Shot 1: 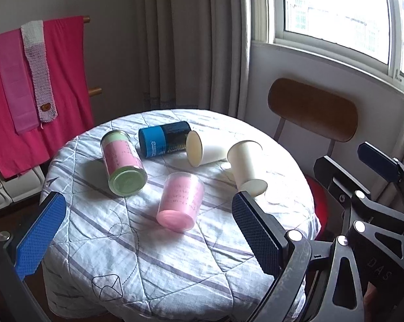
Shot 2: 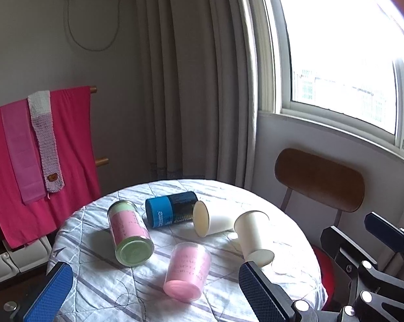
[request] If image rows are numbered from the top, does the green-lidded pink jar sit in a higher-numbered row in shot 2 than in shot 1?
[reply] yes
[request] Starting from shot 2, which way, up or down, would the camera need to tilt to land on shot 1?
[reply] down
